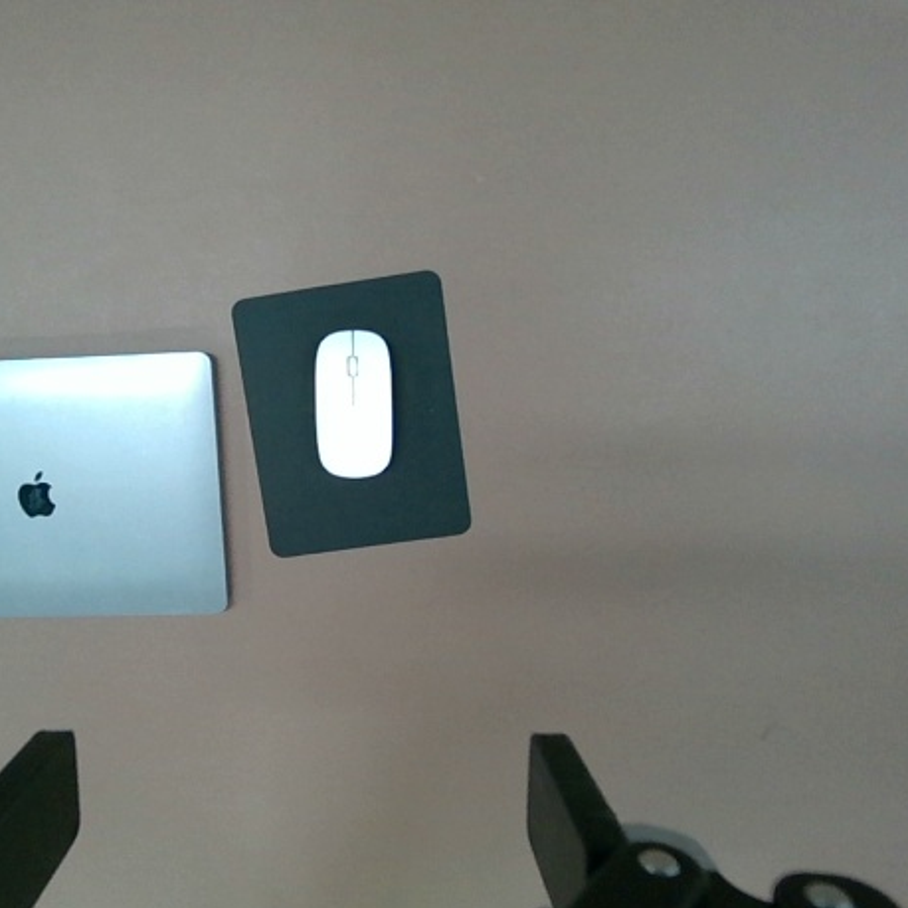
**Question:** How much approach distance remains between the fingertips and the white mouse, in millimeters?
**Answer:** 433mm.

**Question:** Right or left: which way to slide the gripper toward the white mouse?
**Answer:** Right.

